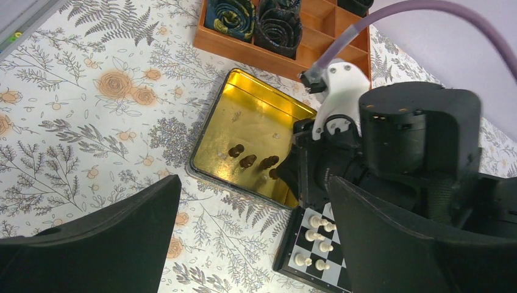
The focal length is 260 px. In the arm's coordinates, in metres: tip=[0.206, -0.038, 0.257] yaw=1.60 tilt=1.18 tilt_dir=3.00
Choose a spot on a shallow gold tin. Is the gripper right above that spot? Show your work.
Shallow gold tin: at (253, 115)
Going straight down, the gripper lands at: (190, 206)
Error right in the image ≈ 0.095 m
Error up in the image ≈ 0.154 m
Image right, in the arm's axes = (cos(yaw), sin(yaw)) = (cos(1.60), sin(1.60)) = (-0.029, 1.000)
Image up, in the arm's axes = (-sin(yaw), cos(yaw)) = (-1.000, -0.029)
Move = error right * image right + error up * image up = 0.095 * (-0.029, 1.000) + 0.154 * (-1.000, -0.029) = (-0.157, 0.091) m
Target = tip + move = (0.206, -0.038) + (-0.157, 0.091) = (0.049, 0.053) m
Distance to move = sqrt((-0.157)^2 + 0.091^2) = 0.181 m
Lined up (within 0.02 m)? 0.181 >= 0.02, so no
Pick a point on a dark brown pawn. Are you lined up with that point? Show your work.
Dark brown pawn: at (236, 151)
Going straight down, the gripper lands at: (190, 206)
Error right in the image ≈ 0.057 m
Error up in the image ≈ 0.081 m
Image right, in the arm's axes = (cos(yaw), sin(yaw)) = (cos(1.60), sin(1.60)) = (-0.029, 1.000)
Image up, in the arm's axes = (-sin(yaw), cos(yaw)) = (-1.000, -0.029)
Move = error right * image right + error up * image up = 0.057 * (-0.029, 1.000) + 0.081 * (-1.000, -0.029) = (-0.083, 0.055) m
Target = tip + move = (0.206, -0.038) + (-0.083, 0.055) = (0.123, 0.017) m
Distance to move = sqrt((-0.083)^2 + 0.055^2) = 0.100 m
Lined up (within 0.02 m)? 0.100 >= 0.02, so no
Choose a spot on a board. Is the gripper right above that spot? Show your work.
Board: at (329, 280)
Going straight down, the gripper lands at: (190, 206)
Error right in the image ≈ 0.223 m
Error up in the image ≈ -0.112 m
Image right, in the arm's axes = (cos(yaw), sin(yaw)) = (cos(1.60), sin(1.60)) = (-0.029, 1.000)
Image up, in the arm's axes = (-sin(yaw), cos(yaw)) = (-1.000, -0.029)
Move = error right * image right + error up * image up = 0.223 * (-0.029, 1.000) + (-0.112) * (-1.000, -0.029) = (0.106, 0.226) m
Target = tip + move = (0.206, -0.038) + (0.106, 0.226) = (0.312, 0.188) m
Distance to move = sqrt(0.106^2 + 0.226^2) = 0.250 m
Lined up (within 0.02 m)? 0.250 >= 0.02, so no
